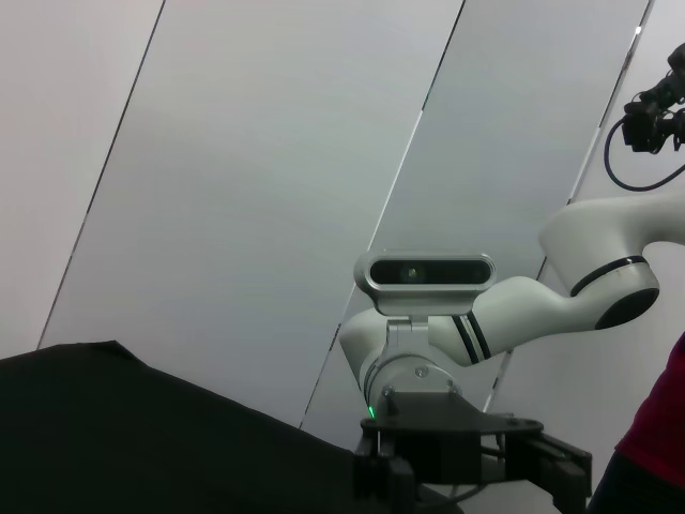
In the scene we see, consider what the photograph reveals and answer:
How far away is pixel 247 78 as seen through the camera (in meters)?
0.847

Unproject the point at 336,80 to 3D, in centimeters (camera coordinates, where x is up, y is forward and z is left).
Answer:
(23.7, 86.2, -0.2)

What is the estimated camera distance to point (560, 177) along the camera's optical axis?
121.5 cm

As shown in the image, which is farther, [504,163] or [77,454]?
[504,163]

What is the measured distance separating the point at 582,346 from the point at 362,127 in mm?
736

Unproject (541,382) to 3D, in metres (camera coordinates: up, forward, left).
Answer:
(-0.250, 1.336, -0.419)

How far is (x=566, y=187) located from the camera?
1.229 metres

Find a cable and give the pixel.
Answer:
[607, 160]

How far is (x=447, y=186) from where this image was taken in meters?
1.068

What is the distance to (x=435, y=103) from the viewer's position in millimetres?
1028

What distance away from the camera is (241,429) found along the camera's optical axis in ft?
2.602

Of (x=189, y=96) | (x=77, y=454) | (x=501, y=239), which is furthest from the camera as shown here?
(x=501, y=239)

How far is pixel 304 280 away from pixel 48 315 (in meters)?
0.335

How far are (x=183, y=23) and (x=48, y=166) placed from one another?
250 millimetres

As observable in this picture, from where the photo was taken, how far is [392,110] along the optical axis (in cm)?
89.0

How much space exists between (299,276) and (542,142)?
1.812ft

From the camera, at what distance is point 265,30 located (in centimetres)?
84.2

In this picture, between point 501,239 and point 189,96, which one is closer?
point 189,96
